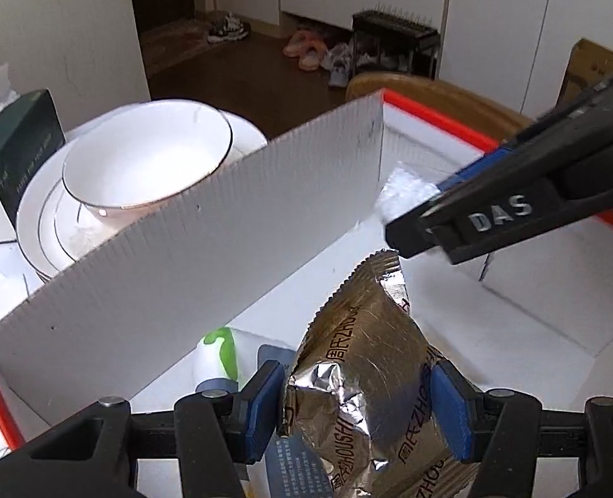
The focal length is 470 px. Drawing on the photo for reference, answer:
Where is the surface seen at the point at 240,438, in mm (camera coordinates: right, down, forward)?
(-15, 41, 96)

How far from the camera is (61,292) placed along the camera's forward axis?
0.630 ft

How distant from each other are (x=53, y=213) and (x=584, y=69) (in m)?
1.549

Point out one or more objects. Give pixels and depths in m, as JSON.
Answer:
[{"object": "crinkled gold foil snack bag", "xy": [368, 378], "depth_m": 0.129}]

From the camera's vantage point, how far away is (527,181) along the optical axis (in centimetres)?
10.8

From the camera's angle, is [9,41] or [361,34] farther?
[361,34]

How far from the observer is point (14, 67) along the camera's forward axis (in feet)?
2.935

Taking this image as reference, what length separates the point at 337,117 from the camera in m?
0.272

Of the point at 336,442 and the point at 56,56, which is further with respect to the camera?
the point at 56,56

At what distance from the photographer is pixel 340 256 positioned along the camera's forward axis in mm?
334

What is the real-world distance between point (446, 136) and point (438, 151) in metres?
0.013

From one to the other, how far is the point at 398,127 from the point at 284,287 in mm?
129

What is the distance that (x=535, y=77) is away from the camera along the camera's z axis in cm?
156.2

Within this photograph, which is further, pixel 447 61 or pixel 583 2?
pixel 447 61

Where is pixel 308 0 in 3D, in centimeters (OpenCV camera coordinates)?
(-1.7, -125.5, 215.8)

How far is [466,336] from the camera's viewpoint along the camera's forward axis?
28.2cm

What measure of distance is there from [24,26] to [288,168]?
39.29 inches

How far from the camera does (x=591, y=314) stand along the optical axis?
0.810 feet
